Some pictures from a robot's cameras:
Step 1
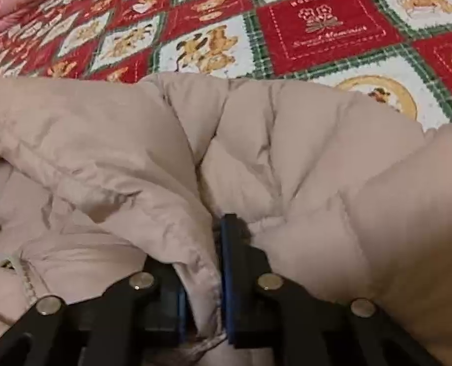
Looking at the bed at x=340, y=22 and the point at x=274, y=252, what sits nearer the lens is the point at x=274, y=252.
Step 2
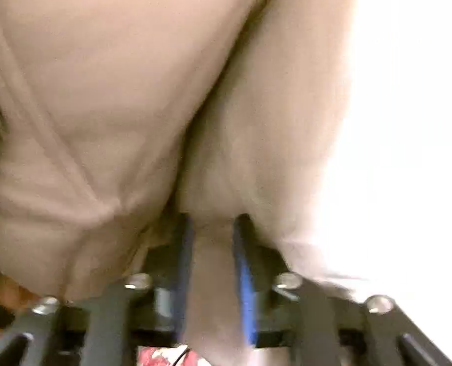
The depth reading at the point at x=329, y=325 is 6.1 cm.
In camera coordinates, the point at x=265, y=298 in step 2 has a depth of 7.7 cm.
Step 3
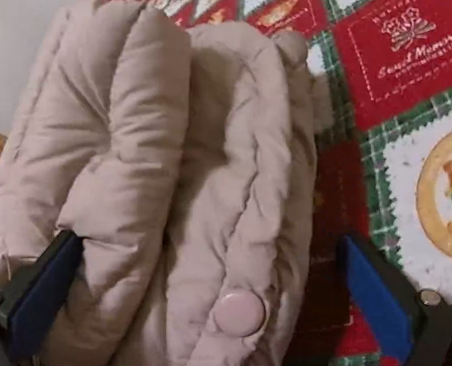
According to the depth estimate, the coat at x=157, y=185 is 9.6 cm from the camera.
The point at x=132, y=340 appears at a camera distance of 8.6 cm.
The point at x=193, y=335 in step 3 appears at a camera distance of 8.3 cm.
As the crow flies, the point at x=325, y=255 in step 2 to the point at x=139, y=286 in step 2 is 5.9 cm.
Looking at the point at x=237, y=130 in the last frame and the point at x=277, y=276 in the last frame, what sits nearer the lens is the point at x=277, y=276 in the last frame.
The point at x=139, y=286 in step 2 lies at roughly 7.8 cm from the camera.
